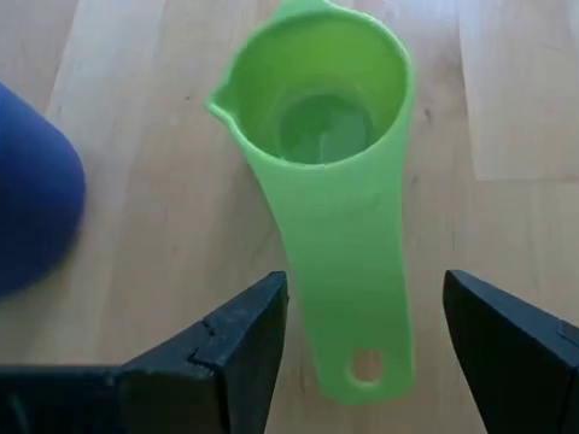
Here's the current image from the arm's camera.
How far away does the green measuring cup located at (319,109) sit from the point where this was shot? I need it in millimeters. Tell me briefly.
Looking through the camera, the green measuring cup located at (319,109) is about 162 mm away.
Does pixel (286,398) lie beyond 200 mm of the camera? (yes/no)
no
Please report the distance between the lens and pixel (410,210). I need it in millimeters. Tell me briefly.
Seen from the camera, pixel (410,210) lies at a depth of 145 mm.
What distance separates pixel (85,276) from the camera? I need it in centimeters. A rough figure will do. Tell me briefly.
The depth of pixel (85,276) is 16 cm.
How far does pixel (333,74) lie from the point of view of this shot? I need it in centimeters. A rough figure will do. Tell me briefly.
Seen from the camera, pixel (333,74) lies at a depth of 15 cm.
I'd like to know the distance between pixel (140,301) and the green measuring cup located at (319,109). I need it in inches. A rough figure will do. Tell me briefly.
Between pixel (140,301) and the green measuring cup located at (319,109), the distance is 4 in.
